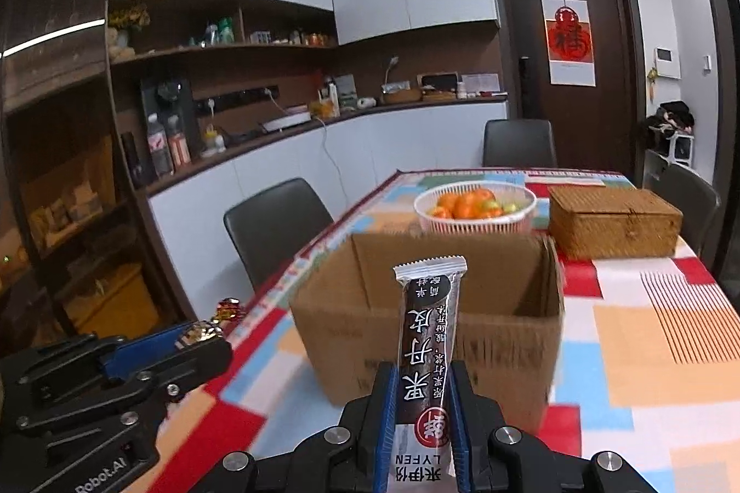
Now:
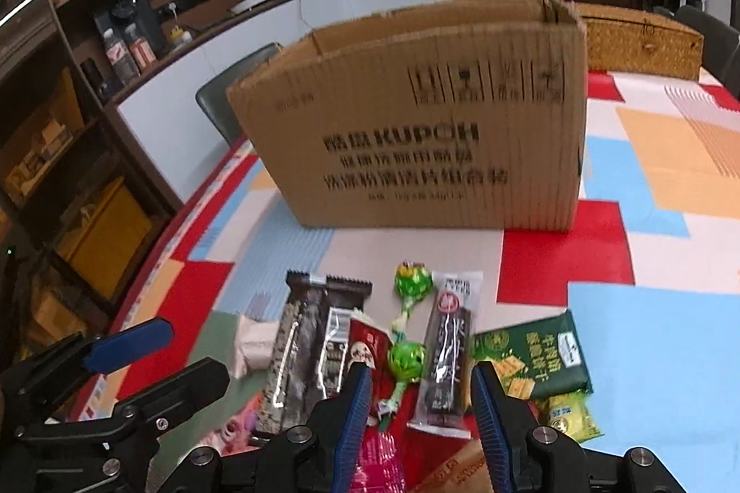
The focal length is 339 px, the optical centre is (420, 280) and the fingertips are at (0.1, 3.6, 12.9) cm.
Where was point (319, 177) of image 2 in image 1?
[354, 380]
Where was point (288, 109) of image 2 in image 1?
[340, 336]
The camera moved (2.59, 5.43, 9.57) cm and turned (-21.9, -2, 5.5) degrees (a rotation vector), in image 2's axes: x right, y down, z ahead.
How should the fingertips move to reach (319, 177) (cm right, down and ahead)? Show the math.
In image 1: (354, 380)
Lens distortion: too large to triangulate
Depth by eye ≈ 23.4 cm
Right of the camera ≈ -7.5 cm
Down from the camera ≈ -7.6 cm
Offset = (right, down, depth) - fingertips = (-7.5, -7.6, 23.4) - (0.1, 3.6, 12.9) = (-7.6, -11.2, 10.5) cm
Between the fingers? no
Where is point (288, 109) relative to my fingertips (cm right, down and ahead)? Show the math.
In image 1: (340, 336)
Lens distortion: too large to triangulate
Depth by eye ≈ 18.5 cm
Right of the camera ≈ -8.5 cm
Down from the camera ≈ -11.0 cm
Offset = (right, down, depth) - fingertips = (-8.5, -11.0, 18.5) - (0.1, 3.6, 12.9) = (-8.6, -14.6, 5.6) cm
Between the fingers? no
